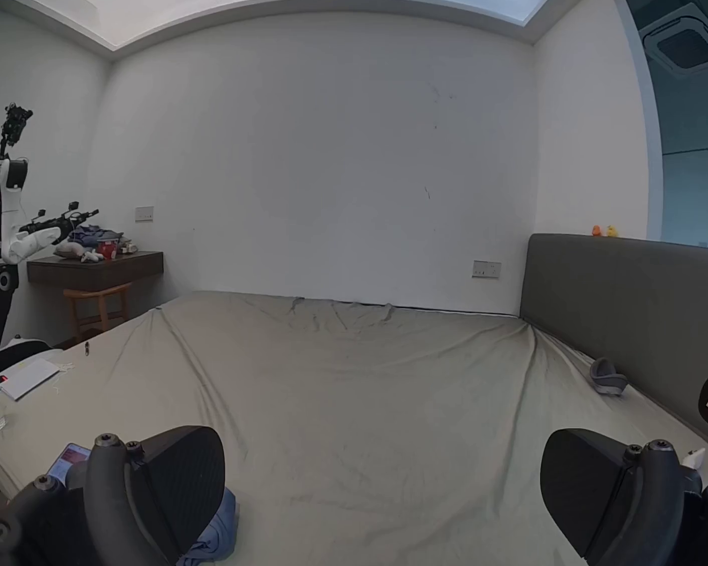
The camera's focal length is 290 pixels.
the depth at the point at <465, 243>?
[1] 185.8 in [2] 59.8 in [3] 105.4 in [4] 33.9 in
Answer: 2
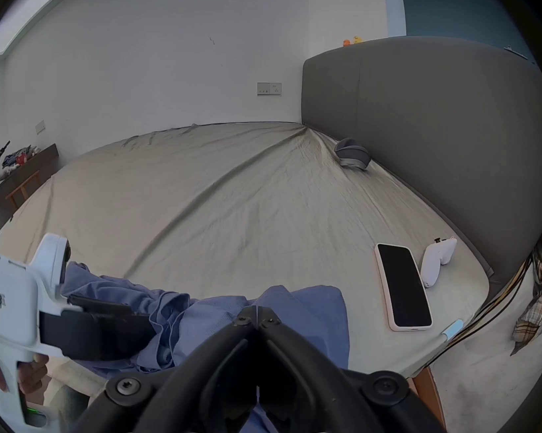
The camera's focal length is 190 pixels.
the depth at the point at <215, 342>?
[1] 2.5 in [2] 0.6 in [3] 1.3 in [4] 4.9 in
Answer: 1
